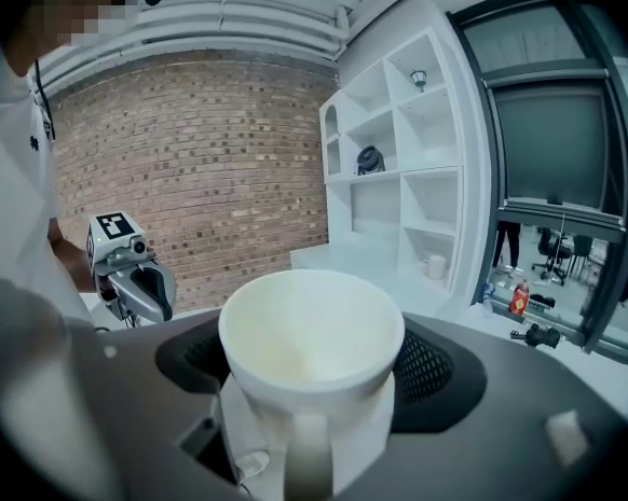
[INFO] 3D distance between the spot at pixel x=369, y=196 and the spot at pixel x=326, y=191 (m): 0.362
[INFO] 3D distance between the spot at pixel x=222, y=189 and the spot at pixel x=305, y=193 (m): 0.679
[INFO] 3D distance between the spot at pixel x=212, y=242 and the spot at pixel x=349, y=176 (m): 1.119
